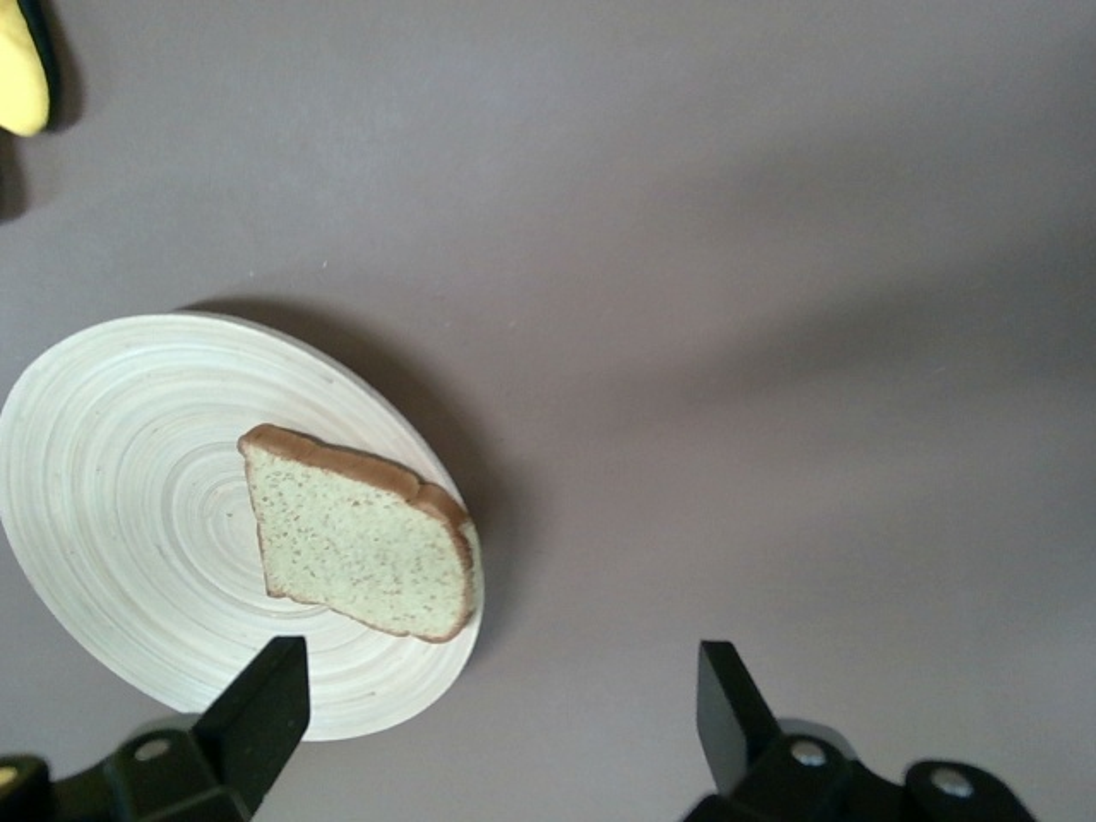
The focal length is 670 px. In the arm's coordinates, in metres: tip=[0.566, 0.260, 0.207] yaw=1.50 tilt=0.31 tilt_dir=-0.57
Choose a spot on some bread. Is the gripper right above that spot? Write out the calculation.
Bread: at (363, 540)
Going straight down, the gripper lands at: (587, 377)
Error right in the picture ≈ -0.117 m
Error up in the picture ≈ -0.081 m
Picture right, in the arm's axes = (cos(yaw), sin(yaw)) = (cos(1.50), sin(1.50)) = (0.071, 0.997)
Picture up, in the arm's axes = (-sin(yaw), cos(yaw)) = (-0.997, 0.071)
Move = error right · picture right + error up · picture up = -0.117 · (0.071, 0.997) + (-0.081) · (-0.997, 0.071) = (0.072, -0.122) m
Goal = tip + move = (0.566, 0.260) + (0.072, -0.122) = (0.638, 0.138) m
Distance to move = √(0.072² + (-0.122)²) = 0.142 m
Lined up (within 0.02 m)? 0.142 ≥ 0.02, so no
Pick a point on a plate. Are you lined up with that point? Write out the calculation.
Plate: at (127, 514)
Going straight down, the gripper lands at: (587, 377)
Error right in the picture ≈ -0.289 m
Error up in the picture ≈ -0.097 m
Picture right, in the arm's axes = (cos(yaw), sin(yaw)) = (cos(1.50), sin(1.50)) = (0.071, 0.997)
Picture up, in the arm's axes = (-sin(yaw), cos(yaw)) = (-0.997, 0.071)
Move = error right · picture right + error up · picture up = -0.289 · (0.071, 0.997) + (-0.097) · (-0.997, 0.071) = (0.076, -0.295) m
Goal = tip + move = (0.566, 0.260) + (0.076, -0.295) = (0.642, -0.035) m
Distance to move = √(0.076² + (-0.295)²) = 0.305 m
Lined up (within 0.02 m)? 0.305 ≥ 0.02, so no
